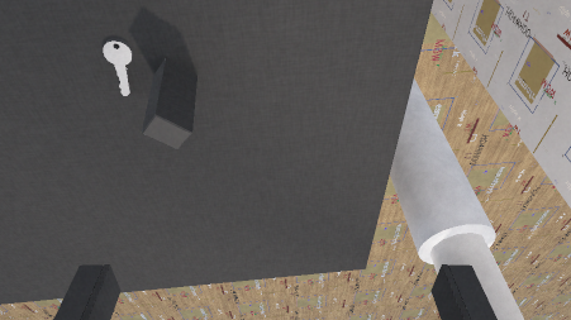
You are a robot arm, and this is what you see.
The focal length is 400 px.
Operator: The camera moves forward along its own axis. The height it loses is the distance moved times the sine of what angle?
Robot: Roughly 43 degrees.
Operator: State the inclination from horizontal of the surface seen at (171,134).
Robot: Roughly 0 degrees.
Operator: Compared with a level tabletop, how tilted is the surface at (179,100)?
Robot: Roughly 90 degrees.
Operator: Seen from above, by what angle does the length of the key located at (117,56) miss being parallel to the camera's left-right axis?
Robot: Roughly 90 degrees.
